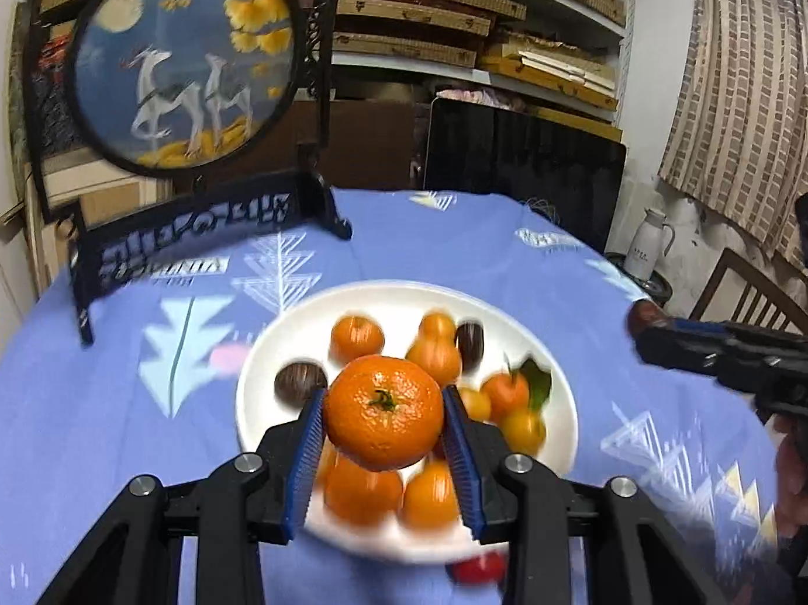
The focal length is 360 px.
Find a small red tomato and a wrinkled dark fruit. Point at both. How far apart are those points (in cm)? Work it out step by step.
Small red tomato: pixel (486, 570), depth ~ 15.7 cm
Wrinkled dark fruit: pixel (294, 382), depth ~ 25.3 cm
Offset across the image ~ 15.5 cm
Depth offset = 25.3 - 15.7 = 9.6 cm
Straight-line distance = sqrt(offset across the image**2 + depth offset**2) = sqrt(15.5**2 + 9.6**2) = 18.2 cm
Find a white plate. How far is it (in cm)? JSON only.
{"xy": [297, 335], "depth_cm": 30.2}
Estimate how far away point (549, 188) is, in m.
1.311
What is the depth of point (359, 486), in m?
0.180
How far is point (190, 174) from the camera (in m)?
0.370
